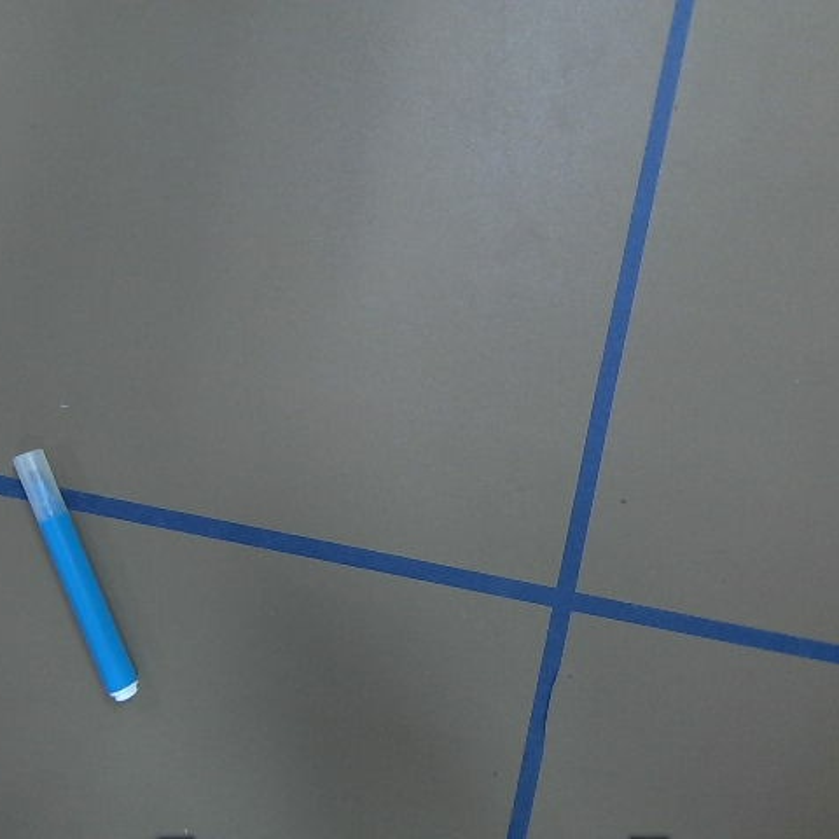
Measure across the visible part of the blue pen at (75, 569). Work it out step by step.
True size: about 13.2 cm
Opposite edges: (28, 453), (127, 698)
Size in pixels = sqrt((127 - 28)^2 + (698 - 453)^2) = 264 px
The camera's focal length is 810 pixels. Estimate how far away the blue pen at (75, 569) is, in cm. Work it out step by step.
Depth = focal length * true size / size in pixels = 810 * 13.2 / 264 = 40.5 cm
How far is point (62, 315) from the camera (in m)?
0.42
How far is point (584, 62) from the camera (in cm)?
43.8
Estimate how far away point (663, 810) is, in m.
0.42
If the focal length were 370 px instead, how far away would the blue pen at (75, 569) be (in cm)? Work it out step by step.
Depth = focal length * true size / size in pixels = 370 * 13.2 / 264 = 18.5 cm
